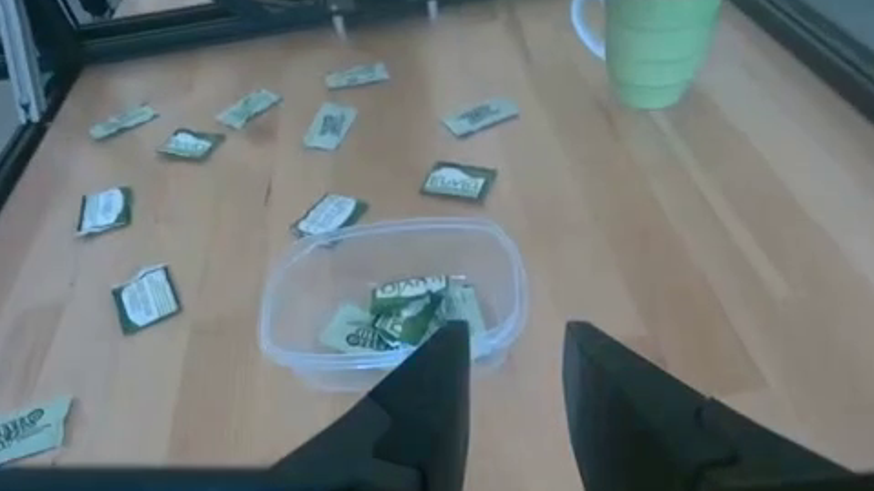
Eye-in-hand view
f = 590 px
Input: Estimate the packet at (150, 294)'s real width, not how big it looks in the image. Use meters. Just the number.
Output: 0.039
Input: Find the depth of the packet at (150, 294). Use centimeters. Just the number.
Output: 40.3
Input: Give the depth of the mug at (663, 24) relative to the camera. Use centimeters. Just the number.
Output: 43.6
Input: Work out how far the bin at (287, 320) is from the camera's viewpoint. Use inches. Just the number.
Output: 13.8
